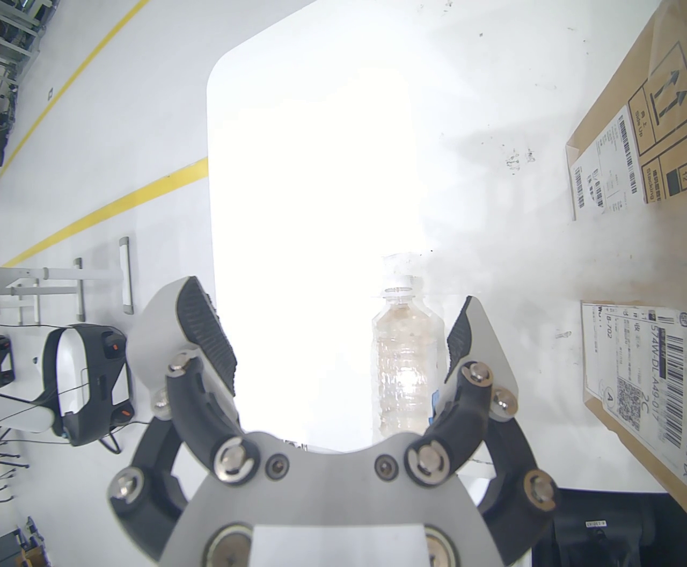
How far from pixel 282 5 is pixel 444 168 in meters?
1.421

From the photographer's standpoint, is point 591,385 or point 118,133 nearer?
point 591,385

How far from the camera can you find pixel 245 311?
0.374 meters

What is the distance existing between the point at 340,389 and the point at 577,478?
24.8cm

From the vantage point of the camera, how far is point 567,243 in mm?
218

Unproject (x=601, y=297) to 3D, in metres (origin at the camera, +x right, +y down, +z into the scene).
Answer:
(0.230, 0.010, 0.206)

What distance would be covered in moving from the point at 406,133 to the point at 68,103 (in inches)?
128.59

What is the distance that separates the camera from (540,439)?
229 mm

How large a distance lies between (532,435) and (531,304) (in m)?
0.125

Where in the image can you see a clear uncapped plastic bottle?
[404,370]

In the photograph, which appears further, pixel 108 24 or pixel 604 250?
pixel 108 24

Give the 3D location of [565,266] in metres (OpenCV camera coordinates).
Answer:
(0.207, -0.018, 0.219)

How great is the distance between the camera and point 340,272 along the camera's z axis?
0.311 meters

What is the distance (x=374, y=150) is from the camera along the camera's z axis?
28.9 cm

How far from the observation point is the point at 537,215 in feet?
0.747

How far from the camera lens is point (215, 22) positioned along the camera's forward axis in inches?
47.97

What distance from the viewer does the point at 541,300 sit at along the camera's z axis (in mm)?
228

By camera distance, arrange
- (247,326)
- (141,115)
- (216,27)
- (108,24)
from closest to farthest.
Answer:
(247,326), (216,27), (141,115), (108,24)
